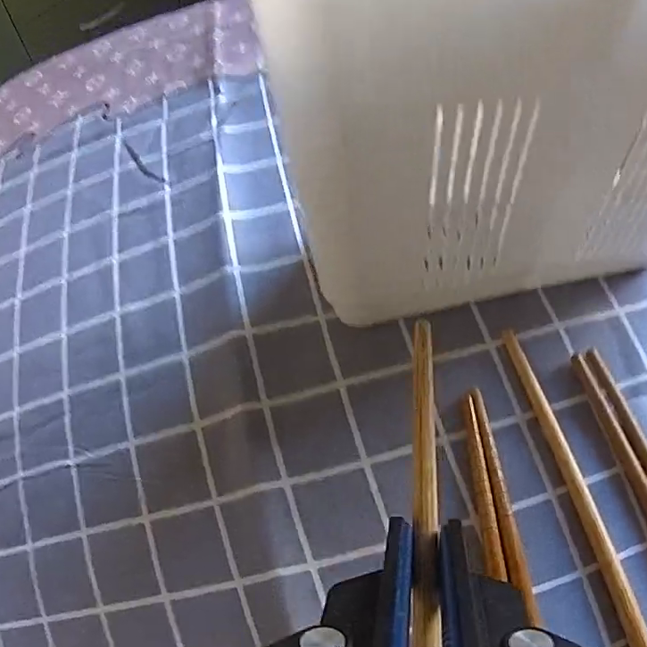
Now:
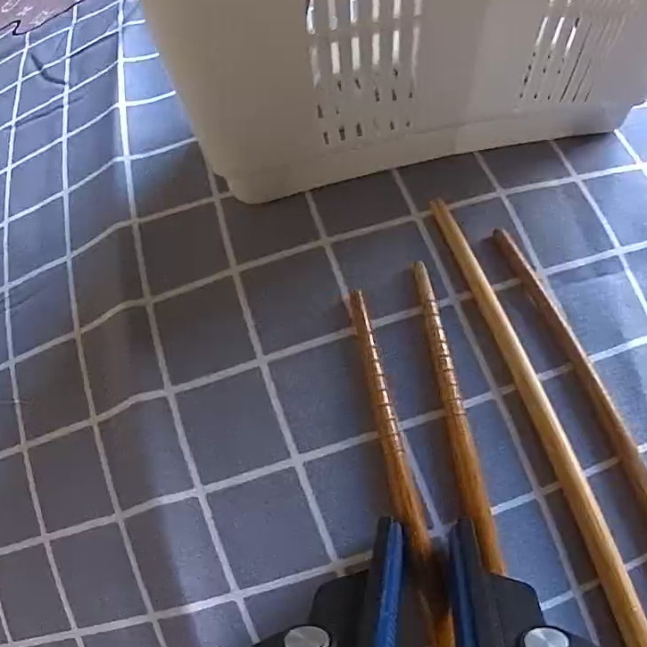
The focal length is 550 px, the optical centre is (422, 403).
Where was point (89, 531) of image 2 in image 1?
[209, 594]
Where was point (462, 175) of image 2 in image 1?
[527, 310]
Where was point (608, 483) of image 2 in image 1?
[639, 564]
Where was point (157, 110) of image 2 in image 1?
[262, 225]
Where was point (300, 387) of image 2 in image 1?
[396, 484]
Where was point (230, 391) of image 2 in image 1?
[337, 484]
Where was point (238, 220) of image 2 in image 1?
[341, 340]
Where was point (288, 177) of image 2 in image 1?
[387, 307]
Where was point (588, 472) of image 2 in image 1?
[621, 555]
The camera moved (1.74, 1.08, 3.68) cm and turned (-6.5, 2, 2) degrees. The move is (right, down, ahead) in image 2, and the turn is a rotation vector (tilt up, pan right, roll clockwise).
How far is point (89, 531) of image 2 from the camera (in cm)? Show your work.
Same point in image 1: (209, 594)
Lens distortion: too large to triangulate
Depth by eye ~ 12.3 cm
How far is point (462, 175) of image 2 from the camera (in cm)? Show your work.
Same point in image 1: (527, 310)
Lens distortion: too large to triangulate
Depth by eye ~ 15.2 cm
